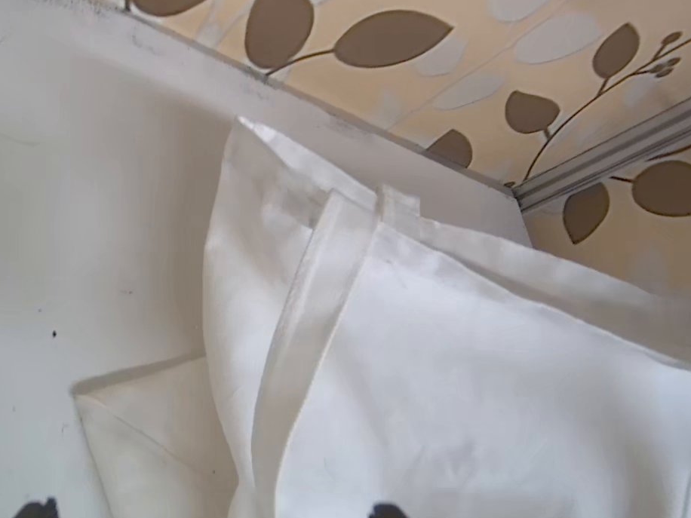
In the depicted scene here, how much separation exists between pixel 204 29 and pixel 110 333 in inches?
11.70

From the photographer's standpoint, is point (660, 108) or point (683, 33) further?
point (660, 108)

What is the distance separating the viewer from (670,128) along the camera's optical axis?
0.770m

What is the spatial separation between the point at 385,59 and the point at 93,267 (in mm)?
385

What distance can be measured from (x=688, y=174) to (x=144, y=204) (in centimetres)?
71.9

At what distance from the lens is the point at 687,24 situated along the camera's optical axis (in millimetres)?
627

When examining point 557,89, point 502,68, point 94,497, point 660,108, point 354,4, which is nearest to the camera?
point 94,497

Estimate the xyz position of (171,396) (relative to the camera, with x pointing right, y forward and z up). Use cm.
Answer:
(-10.8, 29.7, -8.0)

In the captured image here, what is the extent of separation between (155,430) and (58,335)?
77mm

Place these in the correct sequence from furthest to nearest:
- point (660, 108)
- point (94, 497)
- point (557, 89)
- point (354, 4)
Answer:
point (660, 108) > point (557, 89) > point (354, 4) > point (94, 497)

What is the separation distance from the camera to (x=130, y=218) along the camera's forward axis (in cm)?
31.9

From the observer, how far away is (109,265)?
29.5 centimetres

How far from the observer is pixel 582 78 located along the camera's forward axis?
0.668m

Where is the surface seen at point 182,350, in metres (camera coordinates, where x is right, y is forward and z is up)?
(-0.106, 0.314, -0.056)

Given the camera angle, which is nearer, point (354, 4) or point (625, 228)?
point (354, 4)

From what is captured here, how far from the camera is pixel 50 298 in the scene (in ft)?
0.849

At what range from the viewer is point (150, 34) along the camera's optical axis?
0.394 m

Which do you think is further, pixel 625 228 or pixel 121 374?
pixel 625 228

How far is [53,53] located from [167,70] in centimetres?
9.7

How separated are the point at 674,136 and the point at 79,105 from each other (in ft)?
2.432

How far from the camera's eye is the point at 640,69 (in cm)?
68.0

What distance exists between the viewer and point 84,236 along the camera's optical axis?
11.35 inches

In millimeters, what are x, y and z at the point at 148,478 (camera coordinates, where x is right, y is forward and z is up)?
(-112, 269, -117)
